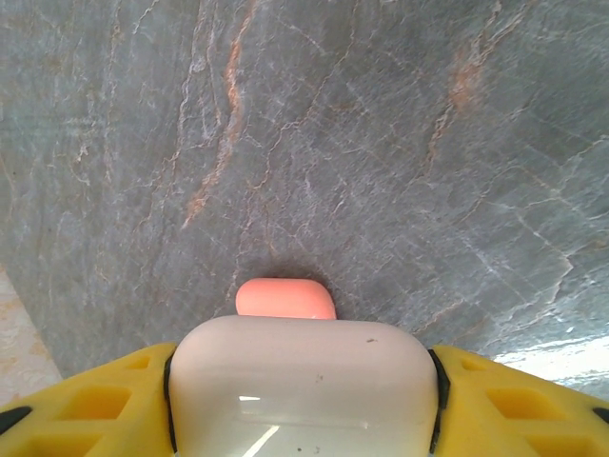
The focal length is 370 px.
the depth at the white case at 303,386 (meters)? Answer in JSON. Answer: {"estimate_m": 0.073}
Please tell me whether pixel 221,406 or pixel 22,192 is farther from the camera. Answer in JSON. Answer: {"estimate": "pixel 22,192"}
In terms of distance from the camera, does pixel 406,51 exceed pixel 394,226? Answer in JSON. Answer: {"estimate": false}
